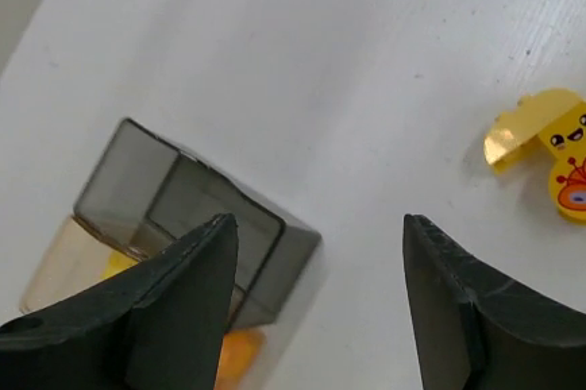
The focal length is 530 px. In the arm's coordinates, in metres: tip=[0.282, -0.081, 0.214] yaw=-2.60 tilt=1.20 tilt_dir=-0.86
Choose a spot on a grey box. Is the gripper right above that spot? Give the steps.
Grey box: at (150, 190)
Spot straight below the gripper: (459, 275)
Offset right in the picture ≈ -0.240 m
Offset up in the picture ≈ 0.076 m
Picture right, in the arm's axes = (cos(yaw), sin(yaw)) = (cos(-2.60), sin(-2.60)) = (-0.857, -0.516)
Picture up, in the arm's axes = (-sin(yaw), cos(yaw)) = (0.516, -0.857)
Move = offset right × picture right + offset up × picture up = -0.240 × (-0.857, -0.516) + 0.076 × (0.516, -0.857) = (0.245, 0.059) m
New position = tip + move = (0.282, -0.081) + (0.245, 0.059) = (0.527, -0.022) m
Length of the move = √(0.245² + 0.059²) = 0.252 m
Lined up (within 0.02 m)? 0.252 ≥ 0.02, so no
